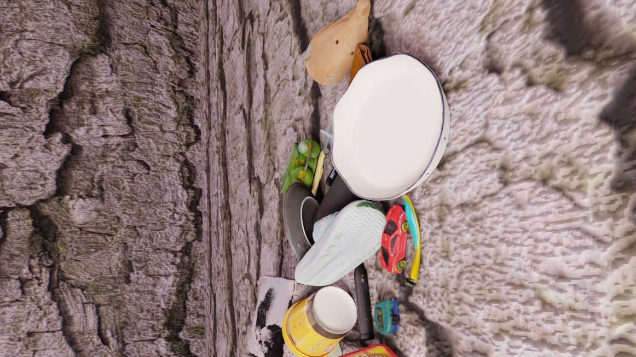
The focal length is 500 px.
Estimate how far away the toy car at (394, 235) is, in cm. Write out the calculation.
Opposite edges: (397, 204), (391, 273)
Real size parallel to the image plane ≈ 10.6 cm
Apparent size = √((397 - 391)² + (273 - 204)²) = 69 px
Depth = focal length · real size / apparent size = 500 · 10.6 / 69 = 76.8 cm
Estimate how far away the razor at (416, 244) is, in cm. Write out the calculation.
Opposite edges: (410, 198), (411, 286)
Real size parallel to the image plane ≈ 12.9 cm
Apparent size = √((411 - 410)² + (286 - 198)²) = 88 px
Depth = focal length · real size / apparent size = 500 · 12.9 / 88 = 73.3 cm
